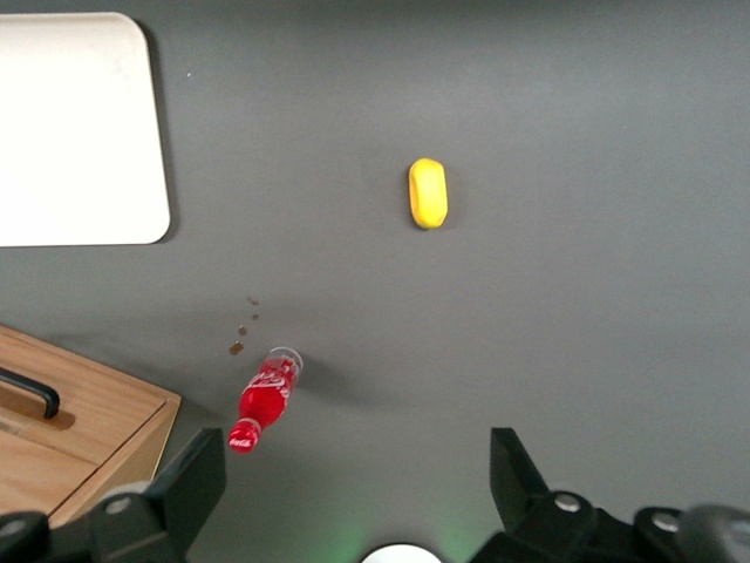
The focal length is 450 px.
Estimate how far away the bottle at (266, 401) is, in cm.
51.0
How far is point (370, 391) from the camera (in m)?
0.640
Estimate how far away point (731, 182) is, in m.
0.567
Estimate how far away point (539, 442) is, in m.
0.660
